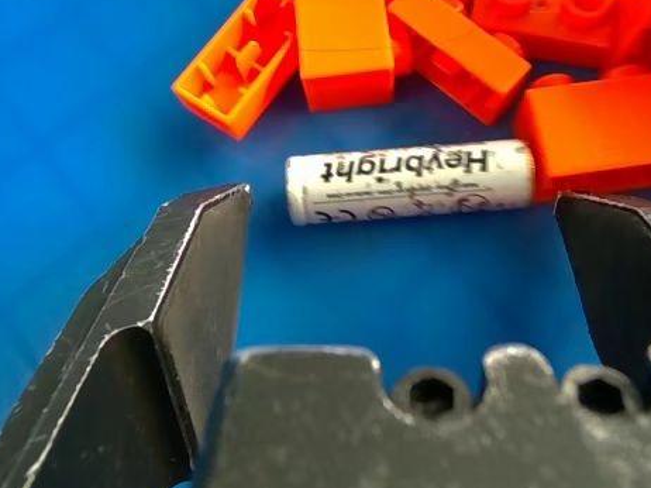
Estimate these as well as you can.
If I'm looking into the lens and want the small orange block at (245, 65) moved next to the battery at (482, 175), do I move it to my left or right? Format: JSON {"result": "left"}
Counting pixel rows from the top of the image, which of the battery at (482, 175) or the small orange block at (245, 65) has the higher row index? Format: JSON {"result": "the battery"}
If you cropped rows off the bottom of the photo one at a time, which of the battery at (482, 175) or the small orange block at (245, 65) would disappear first? Format: JSON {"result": "the battery"}
Suppose the robot is aiming for the small orange block at (245, 65) but is positioned above the battery at (482, 175) by mistake. To fix this, should it move left or right? Format: JSON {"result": "left"}
